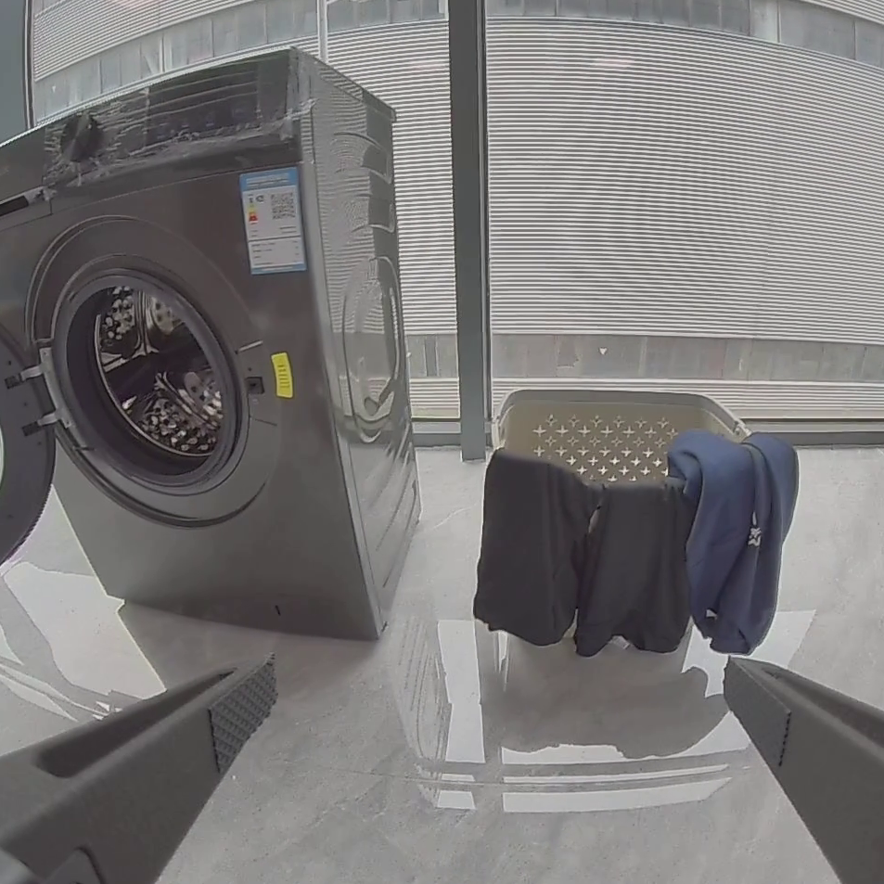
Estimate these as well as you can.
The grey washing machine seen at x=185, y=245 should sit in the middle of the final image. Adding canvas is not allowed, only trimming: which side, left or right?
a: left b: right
b

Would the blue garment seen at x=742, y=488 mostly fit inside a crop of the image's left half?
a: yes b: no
b

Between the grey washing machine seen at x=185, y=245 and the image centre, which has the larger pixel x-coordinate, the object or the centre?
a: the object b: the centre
b

